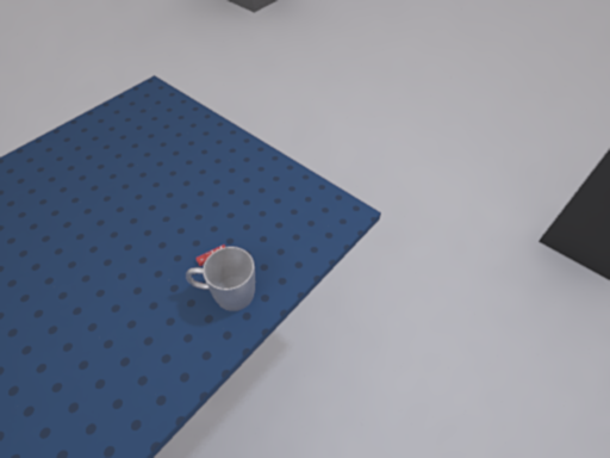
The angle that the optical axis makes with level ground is 53°.
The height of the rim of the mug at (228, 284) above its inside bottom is 9cm.
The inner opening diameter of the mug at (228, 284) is 9cm.
